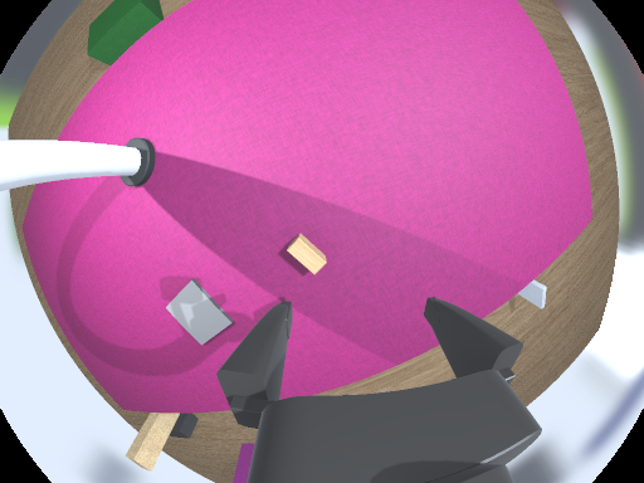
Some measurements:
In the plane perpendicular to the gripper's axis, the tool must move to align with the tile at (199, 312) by 25.0 centimeters left and 14.9 centimeters down.
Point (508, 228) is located 42.3 centimeters from the end effector's fingertips.
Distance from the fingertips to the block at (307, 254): 19.4 centimeters.
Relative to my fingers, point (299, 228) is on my left.
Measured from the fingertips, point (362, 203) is 23.3 centimeters away.
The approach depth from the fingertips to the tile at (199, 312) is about 20.9 centimeters.
